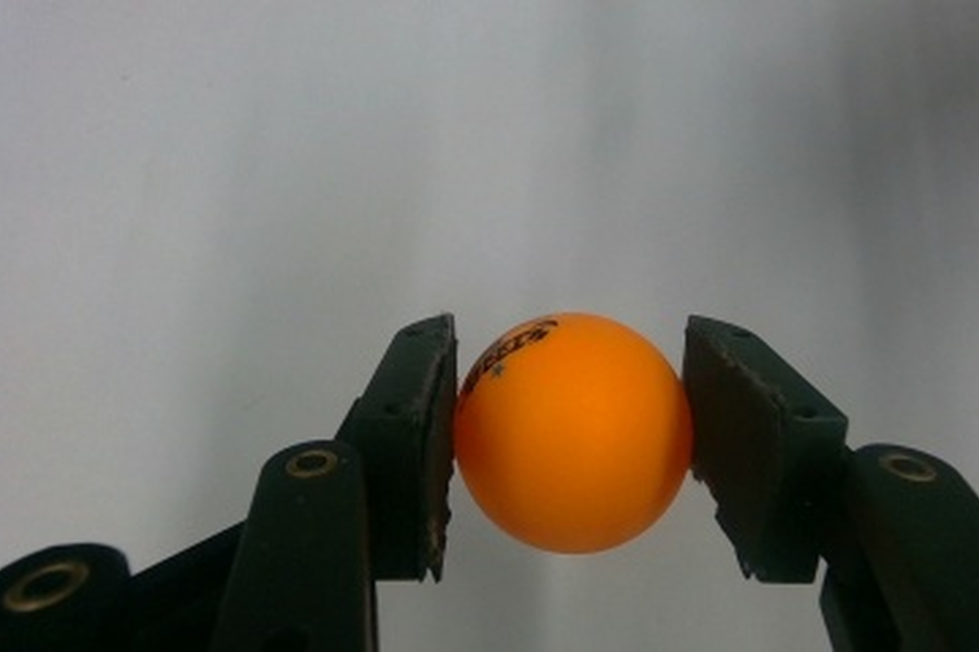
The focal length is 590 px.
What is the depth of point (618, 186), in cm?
19.4
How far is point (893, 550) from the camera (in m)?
0.06
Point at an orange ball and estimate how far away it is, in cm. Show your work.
Location: (572, 430)
Edge pixels: (577, 313), (577, 552)
Apparent size = 552 - 313 = 239 px
Physical size ≈ 3.2 cm
Depth = focal length · physical size / apparent size = 590 · 3.2 / 239 = 7.9 cm
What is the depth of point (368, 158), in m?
0.20
